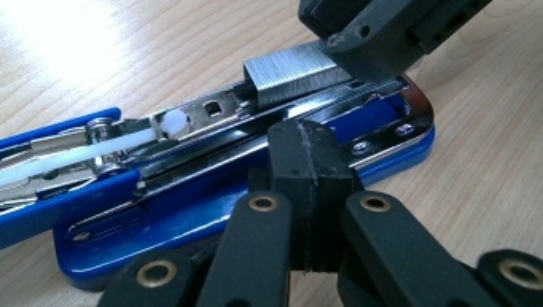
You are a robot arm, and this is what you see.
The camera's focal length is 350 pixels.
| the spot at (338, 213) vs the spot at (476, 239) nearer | the spot at (338, 213) |
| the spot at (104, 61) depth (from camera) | 15 cm |
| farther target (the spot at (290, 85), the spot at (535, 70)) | the spot at (535, 70) |
